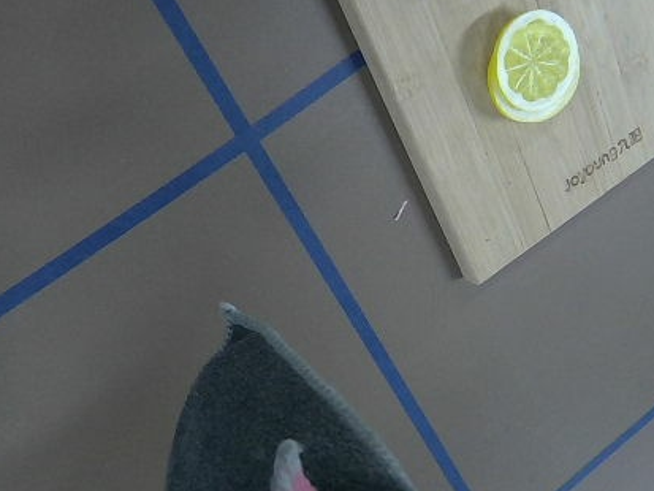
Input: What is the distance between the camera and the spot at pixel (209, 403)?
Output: Approximately 211 millimetres
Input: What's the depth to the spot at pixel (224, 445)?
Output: Approximately 201 millimetres
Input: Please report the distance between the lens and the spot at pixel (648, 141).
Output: Approximately 513 millimetres
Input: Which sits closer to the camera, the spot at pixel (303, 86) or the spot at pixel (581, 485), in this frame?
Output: The spot at pixel (303, 86)
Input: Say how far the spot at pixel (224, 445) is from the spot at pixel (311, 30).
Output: Approximately 269 millimetres
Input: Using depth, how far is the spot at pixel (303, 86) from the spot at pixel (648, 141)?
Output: Approximately 256 millimetres
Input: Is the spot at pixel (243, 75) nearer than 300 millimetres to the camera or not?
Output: No
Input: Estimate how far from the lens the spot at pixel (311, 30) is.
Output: Approximately 405 millimetres
